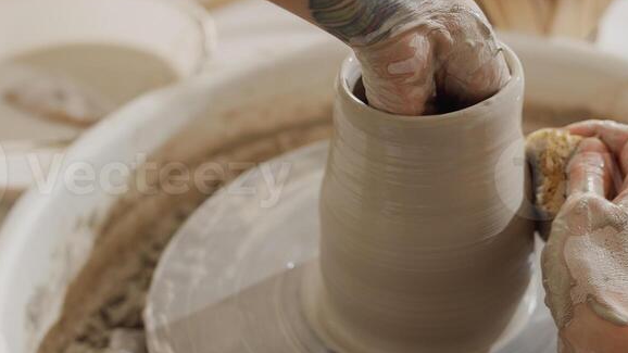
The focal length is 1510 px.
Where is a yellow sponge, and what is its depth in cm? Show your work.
Location: (549, 171)
Opposite edges: (542, 230), (553, 129)
Size in pixels = sqrt((553 - 542)^2 + (230 - 129)^2) = 102 px
Physical size ≈ 4.5 cm
Depth = focal length * physical size / size in pixels = 1510 * 4.5 / 102 = 66.6 cm
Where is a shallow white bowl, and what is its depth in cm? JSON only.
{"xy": [23, 35], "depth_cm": 100.5}
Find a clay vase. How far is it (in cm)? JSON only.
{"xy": [421, 230], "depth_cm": 64.3}
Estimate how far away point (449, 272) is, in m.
0.655
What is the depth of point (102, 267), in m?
0.824
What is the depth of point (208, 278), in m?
0.739
